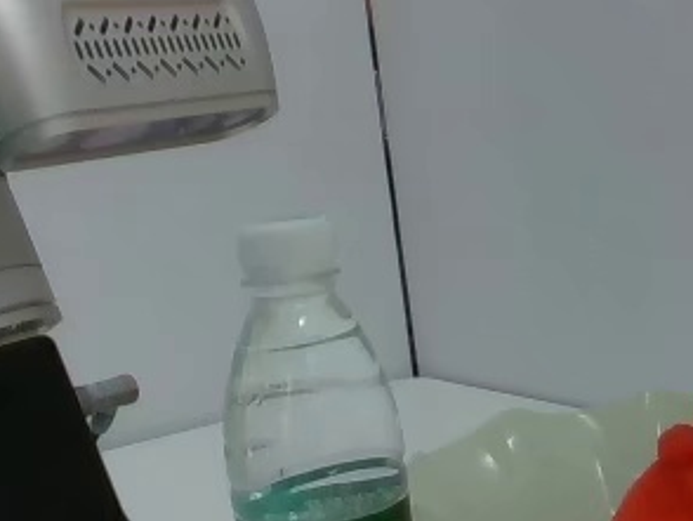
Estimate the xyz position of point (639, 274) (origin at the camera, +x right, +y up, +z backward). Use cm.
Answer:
(17.2, -0.8, -83.4)

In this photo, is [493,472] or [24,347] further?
[493,472]

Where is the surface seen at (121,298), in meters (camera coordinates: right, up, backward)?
(-0.151, -0.026, -0.964)

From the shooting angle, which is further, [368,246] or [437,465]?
[368,246]

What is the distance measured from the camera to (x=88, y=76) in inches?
13.01

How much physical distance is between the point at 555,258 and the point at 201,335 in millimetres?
256

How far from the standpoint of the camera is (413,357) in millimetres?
1074

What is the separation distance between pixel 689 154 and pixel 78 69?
20.30 inches

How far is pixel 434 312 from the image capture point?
1041 millimetres

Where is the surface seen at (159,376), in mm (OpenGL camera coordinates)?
(-128, -79, -979)

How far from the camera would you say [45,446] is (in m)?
0.363

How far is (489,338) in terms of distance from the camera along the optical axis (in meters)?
0.986

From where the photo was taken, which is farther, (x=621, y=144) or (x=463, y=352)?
(x=463, y=352)

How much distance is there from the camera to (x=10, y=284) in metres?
0.368

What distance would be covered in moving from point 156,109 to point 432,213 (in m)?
0.688

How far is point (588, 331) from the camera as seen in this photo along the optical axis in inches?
34.90

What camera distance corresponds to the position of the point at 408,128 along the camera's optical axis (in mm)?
1026

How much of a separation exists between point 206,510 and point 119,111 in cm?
48.2

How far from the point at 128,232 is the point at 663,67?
0.376 meters

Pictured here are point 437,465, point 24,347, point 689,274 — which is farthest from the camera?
point 689,274

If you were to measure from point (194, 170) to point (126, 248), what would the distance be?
7.2 centimetres

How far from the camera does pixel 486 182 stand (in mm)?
957

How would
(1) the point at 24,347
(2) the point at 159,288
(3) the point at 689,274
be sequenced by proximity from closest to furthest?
(1) the point at 24,347, (3) the point at 689,274, (2) the point at 159,288
